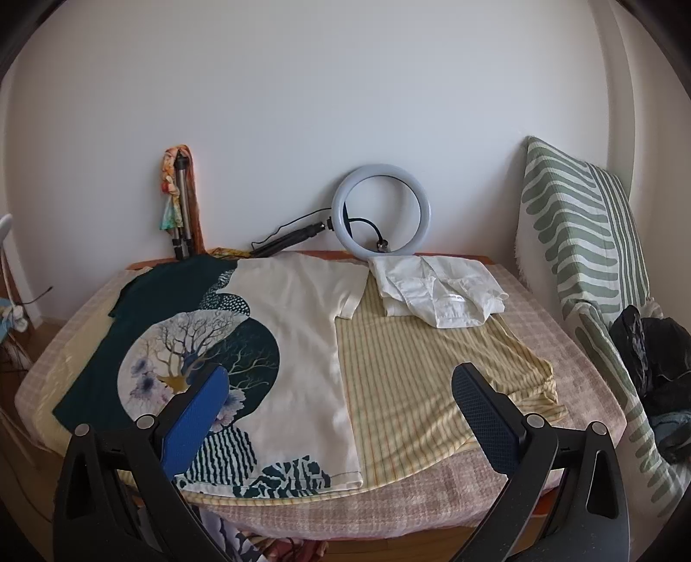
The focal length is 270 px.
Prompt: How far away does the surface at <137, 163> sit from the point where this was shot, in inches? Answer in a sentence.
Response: Along the camera's viewing axis, the surface at <137, 163> is 21in out.

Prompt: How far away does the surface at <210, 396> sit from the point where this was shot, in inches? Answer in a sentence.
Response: Along the camera's viewing axis, the surface at <210, 396> is 3in out.

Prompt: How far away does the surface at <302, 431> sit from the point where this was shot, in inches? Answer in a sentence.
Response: Along the camera's viewing axis, the surface at <302, 431> is 10in out.

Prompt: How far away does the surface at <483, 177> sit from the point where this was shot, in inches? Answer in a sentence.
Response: Along the camera's viewing axis, the surface at <483, 177> is 24in out.

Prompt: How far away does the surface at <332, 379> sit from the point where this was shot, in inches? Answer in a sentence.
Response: Along the camera's viewing axis, the surface at <332, 379> is 13in out.

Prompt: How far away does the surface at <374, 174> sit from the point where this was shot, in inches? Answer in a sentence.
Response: Along the camera's viewing axis, the surface at <374, 174> is 23in out.

